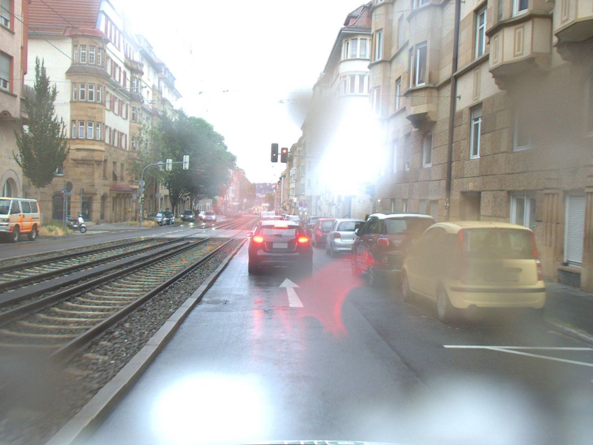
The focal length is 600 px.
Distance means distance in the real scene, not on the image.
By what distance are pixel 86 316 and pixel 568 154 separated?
11.1m

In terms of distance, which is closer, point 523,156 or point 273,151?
point 523,156

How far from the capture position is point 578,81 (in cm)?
1389

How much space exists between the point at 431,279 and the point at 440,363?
4.84 feet

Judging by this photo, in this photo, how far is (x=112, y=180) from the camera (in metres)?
60.8

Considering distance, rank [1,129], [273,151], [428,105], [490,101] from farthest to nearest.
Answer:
[273,151], [1,129], [428,105], [490,101]

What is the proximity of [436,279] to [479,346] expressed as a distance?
7.17 ft

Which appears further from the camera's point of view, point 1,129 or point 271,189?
point 1,129

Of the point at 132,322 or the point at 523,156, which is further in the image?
the point at 523,156

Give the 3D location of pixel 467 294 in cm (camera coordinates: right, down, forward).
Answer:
(253, 101, 890)

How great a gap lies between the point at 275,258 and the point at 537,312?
764 centimetres

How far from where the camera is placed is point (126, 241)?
30568 millimetres

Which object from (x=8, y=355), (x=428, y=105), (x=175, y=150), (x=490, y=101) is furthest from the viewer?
(x=175, y=150)

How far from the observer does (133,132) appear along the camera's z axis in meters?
68.2

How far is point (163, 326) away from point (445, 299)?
14.2 ft

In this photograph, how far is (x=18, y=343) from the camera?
741cm

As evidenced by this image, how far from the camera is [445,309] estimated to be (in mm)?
9188

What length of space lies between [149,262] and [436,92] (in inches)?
550

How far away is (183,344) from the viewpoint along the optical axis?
730cm

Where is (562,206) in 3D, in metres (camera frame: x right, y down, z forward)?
(6.36, -0.37, 14.45)

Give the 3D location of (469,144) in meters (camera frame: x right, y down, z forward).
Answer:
(6.14, -2.65, 21.41)

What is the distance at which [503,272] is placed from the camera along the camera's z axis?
892 centimetres

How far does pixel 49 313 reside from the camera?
9.51 metres
